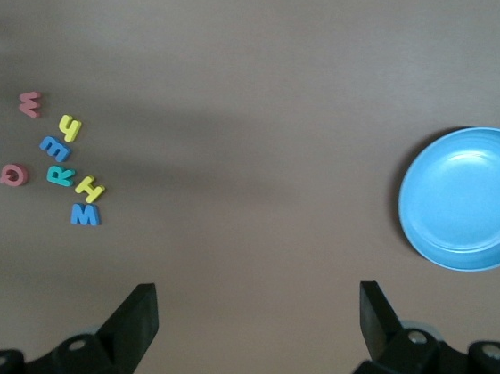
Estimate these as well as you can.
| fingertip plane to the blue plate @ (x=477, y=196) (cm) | 30 |
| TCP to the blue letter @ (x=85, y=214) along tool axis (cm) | 33 |
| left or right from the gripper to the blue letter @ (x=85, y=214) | left |
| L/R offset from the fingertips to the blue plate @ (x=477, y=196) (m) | right: 0.28 |
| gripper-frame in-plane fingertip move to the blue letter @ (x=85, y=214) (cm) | left: 27; down: 5 |
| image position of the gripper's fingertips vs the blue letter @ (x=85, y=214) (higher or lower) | lower |
